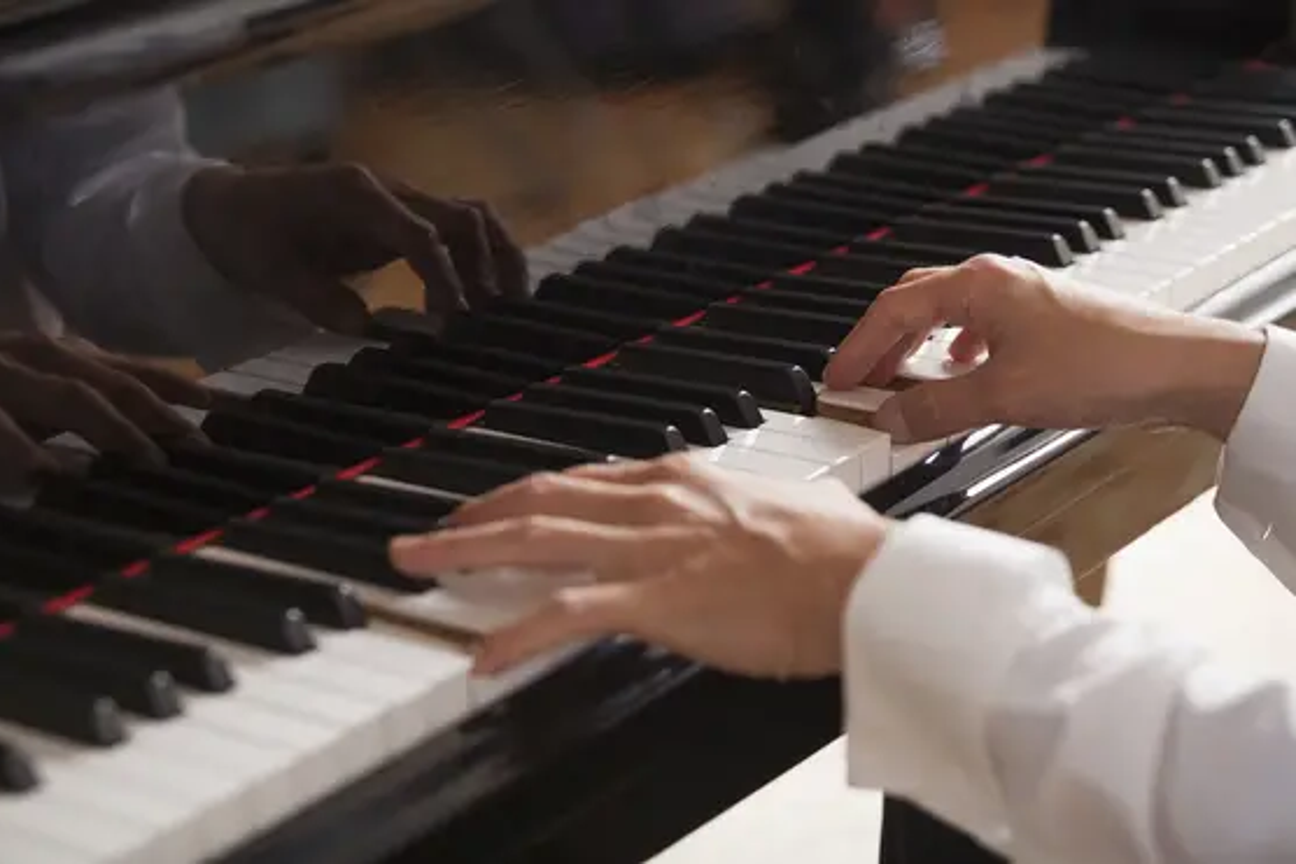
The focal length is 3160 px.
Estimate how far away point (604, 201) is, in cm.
139.7
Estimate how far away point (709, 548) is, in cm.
111.5
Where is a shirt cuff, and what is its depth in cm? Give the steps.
Pixel: (942, 662)
Edge pixels: (914, 799), (973, 527)
Size in pixels = √((973 − 914)² + (799 − 527)²) = 278 px
True size ≈ 9.8 cm
Distance from the camera = focal length × true size / size in pixels = 3160 × 9.8 / 278 = 111.4 cm
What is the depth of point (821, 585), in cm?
111.8
